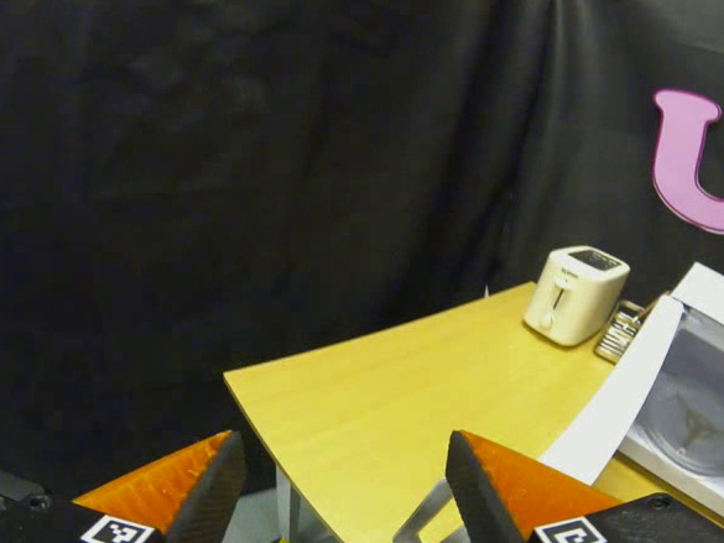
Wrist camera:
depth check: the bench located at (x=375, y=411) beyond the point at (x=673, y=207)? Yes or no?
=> No
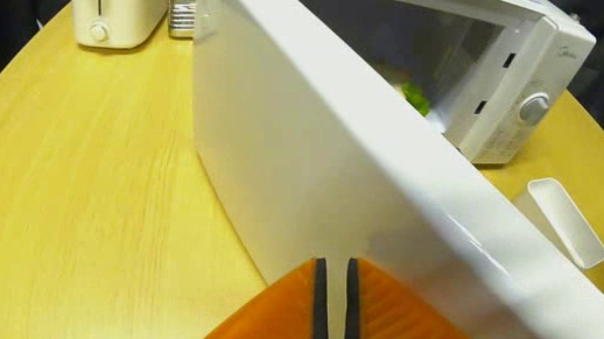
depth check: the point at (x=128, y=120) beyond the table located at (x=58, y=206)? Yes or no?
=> Yes
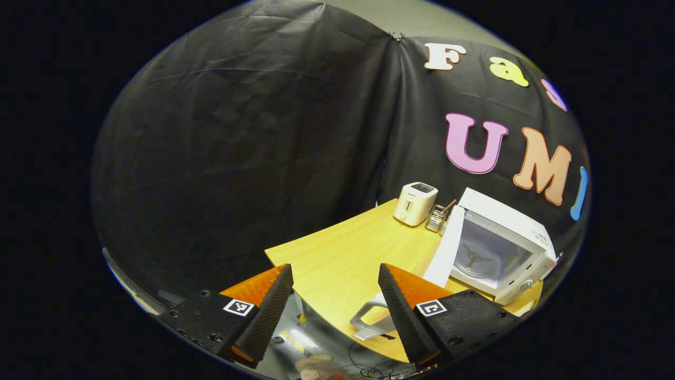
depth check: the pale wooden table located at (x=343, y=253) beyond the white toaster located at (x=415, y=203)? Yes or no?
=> No
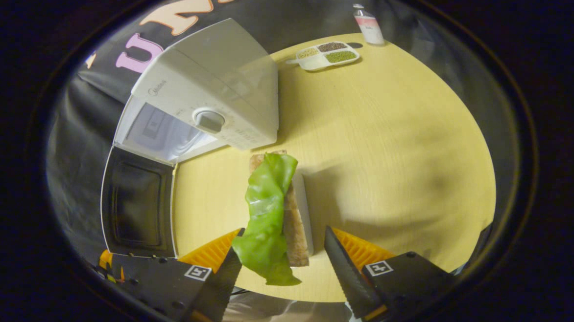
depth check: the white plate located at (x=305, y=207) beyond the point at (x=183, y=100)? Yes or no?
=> Yes
